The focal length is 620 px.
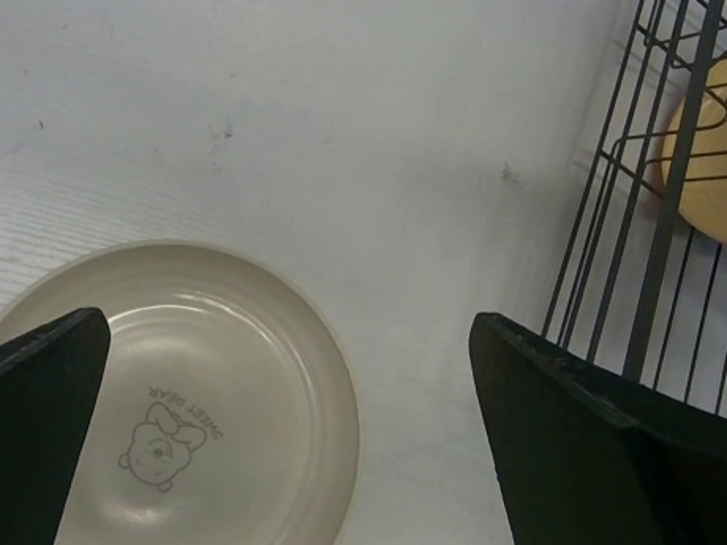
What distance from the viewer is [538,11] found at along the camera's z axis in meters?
0.44

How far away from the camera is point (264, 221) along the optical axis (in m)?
0.34

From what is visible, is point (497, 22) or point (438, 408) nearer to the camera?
point (438, 408)

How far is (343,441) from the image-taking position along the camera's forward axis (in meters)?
0.34

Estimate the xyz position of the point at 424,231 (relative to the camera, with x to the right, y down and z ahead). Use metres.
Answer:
(0.037, -0.025, 0.383)

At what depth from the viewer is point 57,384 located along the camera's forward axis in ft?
0.39

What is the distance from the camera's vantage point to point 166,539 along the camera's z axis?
30.0 centimetres

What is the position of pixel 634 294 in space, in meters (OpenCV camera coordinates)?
(0.193, 0.015, 0.457)

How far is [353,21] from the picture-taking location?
374 millimetres

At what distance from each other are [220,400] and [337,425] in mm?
67

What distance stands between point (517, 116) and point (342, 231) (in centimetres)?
15.8

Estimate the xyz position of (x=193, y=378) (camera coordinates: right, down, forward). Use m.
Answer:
(-0.087, 0.054, 0.313)

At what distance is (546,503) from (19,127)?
0.29 metres

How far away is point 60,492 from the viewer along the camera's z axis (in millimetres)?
121

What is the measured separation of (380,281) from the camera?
1.203 ft

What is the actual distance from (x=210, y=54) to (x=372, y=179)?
11.7 centimetres

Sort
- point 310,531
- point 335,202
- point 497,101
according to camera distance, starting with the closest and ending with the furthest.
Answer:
point 310,531 < point 335,202 < point 497,101

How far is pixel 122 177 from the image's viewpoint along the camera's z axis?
1.001 feet

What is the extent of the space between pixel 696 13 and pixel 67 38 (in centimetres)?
48.5

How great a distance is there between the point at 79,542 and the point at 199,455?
0.218ft

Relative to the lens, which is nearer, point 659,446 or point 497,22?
point 659,446

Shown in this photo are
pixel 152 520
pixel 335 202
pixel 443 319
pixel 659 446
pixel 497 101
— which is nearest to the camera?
pixel 659 446

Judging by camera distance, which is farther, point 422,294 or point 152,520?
point 422,294
